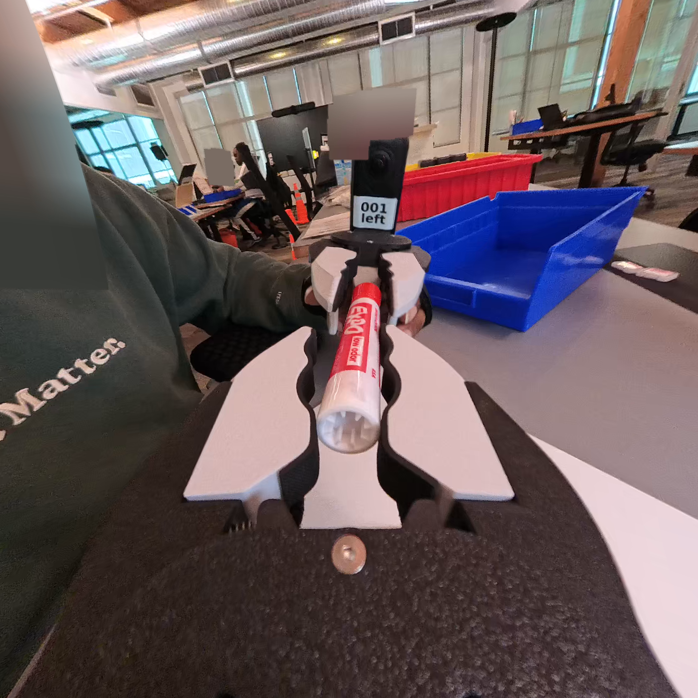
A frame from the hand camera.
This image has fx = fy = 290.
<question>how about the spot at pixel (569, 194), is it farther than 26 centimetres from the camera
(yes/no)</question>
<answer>yes</answer>
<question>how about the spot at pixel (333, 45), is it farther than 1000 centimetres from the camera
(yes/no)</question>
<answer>no</answer>
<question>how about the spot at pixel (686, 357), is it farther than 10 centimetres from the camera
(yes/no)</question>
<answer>yes</answer>
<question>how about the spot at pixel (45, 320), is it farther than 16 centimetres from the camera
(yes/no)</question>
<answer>yes</answer>
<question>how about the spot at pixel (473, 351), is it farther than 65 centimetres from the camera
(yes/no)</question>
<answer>no</answer>
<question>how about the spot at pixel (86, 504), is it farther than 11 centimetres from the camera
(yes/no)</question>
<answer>yes</answer>
